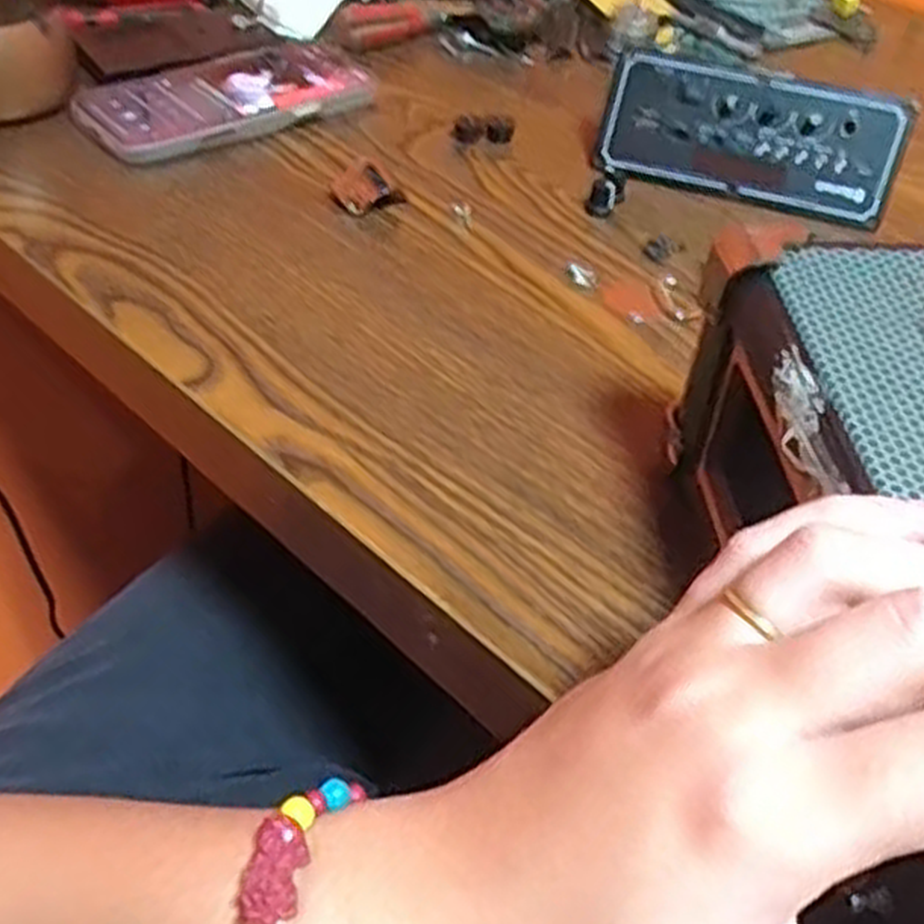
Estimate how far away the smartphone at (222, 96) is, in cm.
56.2
